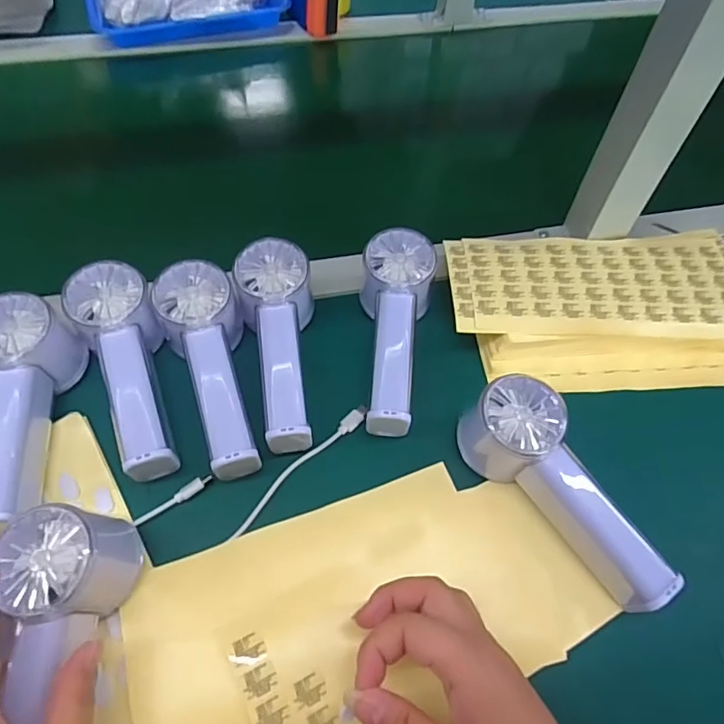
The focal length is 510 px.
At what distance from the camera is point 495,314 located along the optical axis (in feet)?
1.28

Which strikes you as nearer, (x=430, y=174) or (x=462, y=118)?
(x=430, y=174)

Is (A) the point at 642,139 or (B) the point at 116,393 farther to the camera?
(A) the point at 642,139

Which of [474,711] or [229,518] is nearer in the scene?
[474,711]

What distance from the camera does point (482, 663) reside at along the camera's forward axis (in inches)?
9.33

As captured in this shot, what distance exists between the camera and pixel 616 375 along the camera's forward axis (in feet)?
1.32

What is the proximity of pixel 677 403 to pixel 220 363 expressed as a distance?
0.37 meters

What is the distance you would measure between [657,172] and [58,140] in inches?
28.89

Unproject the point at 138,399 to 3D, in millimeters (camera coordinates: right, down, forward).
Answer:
(-145, 24, 336)

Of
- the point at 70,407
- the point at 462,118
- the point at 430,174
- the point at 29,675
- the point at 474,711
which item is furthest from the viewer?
the point at 462,118

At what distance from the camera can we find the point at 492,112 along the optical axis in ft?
3.35

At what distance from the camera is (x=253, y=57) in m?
0.71

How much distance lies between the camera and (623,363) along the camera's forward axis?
1.329 feet

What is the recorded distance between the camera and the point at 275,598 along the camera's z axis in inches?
12.02

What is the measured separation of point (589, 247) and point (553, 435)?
20.3 centimetres

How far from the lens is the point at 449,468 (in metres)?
0.36

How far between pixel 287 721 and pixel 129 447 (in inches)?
7.05

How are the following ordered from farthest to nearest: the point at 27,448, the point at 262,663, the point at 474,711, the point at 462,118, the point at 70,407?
the point at 462,118, the point at 70,407, the point at 27,448, the point at 262,663, the point at 474,711

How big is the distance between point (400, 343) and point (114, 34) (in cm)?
57.9

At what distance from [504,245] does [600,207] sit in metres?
0.08

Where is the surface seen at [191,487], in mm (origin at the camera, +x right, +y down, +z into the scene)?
(-112, 83, 340)

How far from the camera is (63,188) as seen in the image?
0.73 meters

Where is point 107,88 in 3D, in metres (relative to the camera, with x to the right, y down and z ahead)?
(-0.344, -0.369, 0.693)
